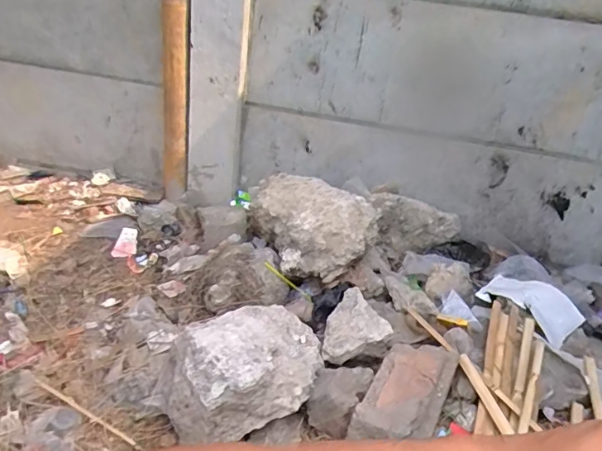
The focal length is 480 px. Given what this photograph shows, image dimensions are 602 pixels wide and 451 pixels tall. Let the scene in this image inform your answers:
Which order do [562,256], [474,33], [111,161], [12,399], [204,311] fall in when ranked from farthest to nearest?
1. [111,161]
2. [562,256]
3. [474,33]
4. [204,311]
5. [12,399]

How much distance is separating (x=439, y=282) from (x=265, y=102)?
836 mm

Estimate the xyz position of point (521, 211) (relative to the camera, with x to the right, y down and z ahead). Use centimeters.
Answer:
(74.5, -4.6, 161.2)

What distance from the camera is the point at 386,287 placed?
4.587 ft

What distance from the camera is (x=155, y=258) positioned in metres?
1.48

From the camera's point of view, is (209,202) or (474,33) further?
(209,202)

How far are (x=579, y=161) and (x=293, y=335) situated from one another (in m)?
1.08

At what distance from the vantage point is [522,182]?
5.168 feet

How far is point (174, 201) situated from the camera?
175.8 centimetres

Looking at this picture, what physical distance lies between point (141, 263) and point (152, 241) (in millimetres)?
103

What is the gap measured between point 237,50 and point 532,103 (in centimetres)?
92.6

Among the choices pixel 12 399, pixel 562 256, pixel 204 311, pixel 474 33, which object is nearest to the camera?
pixel 12 399

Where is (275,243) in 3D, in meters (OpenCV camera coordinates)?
(-0.074, 0.052, 1.414)

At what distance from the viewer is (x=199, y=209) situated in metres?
1.64

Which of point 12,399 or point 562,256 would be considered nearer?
point 12,399

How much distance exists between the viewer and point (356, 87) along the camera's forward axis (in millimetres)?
1579

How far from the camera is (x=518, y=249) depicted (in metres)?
1.65

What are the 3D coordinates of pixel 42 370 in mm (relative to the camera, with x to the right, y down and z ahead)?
(-568, 319, 1067)

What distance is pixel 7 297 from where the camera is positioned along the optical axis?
1.22m

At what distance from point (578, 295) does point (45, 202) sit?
5.833 feet

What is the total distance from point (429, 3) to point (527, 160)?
583 mm

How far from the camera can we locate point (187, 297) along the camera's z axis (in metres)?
1.31

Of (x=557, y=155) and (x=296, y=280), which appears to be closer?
(x=296, y=280)
